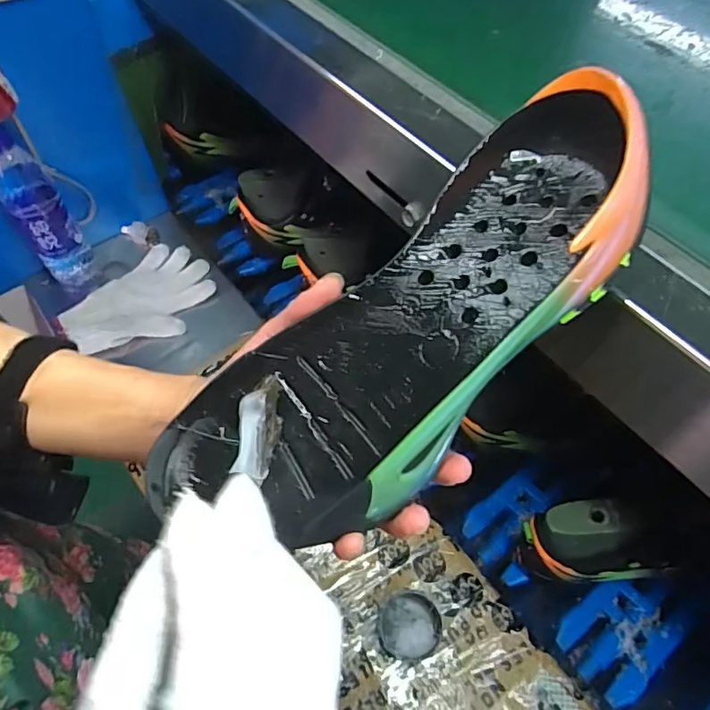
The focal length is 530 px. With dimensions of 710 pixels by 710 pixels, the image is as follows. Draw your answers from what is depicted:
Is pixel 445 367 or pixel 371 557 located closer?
pixel 445 367

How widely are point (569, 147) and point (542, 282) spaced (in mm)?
68

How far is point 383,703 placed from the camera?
1.621 ft

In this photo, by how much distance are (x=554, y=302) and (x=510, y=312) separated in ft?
0.066

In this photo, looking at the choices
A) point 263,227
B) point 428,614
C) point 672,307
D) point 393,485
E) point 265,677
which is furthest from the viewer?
point 263,227

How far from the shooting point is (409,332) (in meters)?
0.260

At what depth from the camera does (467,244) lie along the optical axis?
26.2cm

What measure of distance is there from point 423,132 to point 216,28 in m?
0.249

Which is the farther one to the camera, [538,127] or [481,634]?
[481,634]

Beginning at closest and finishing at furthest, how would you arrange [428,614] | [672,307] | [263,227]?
[672,307], [428,614], [263,227]

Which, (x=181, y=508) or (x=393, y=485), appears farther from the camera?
(x=393, y=485)

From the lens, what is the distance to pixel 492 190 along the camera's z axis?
10.45 inches

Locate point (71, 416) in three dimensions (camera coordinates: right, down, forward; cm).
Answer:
(-16.3, 3.5, 30.6)

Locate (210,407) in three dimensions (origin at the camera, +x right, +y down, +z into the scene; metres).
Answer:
(-0.076, 0.028, 0.282)

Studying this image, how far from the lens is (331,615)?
20.4cm

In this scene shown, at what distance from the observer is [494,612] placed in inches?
20.96

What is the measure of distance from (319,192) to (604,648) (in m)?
0.638

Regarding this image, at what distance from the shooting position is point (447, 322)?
0.821 feet

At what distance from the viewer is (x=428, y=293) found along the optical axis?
0.262 metres

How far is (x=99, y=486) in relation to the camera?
799mm

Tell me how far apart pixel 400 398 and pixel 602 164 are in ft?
0.466

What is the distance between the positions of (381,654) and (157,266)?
0.571 metres

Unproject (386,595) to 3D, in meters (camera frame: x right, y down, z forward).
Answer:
(0.032, 0.242, 0.535)
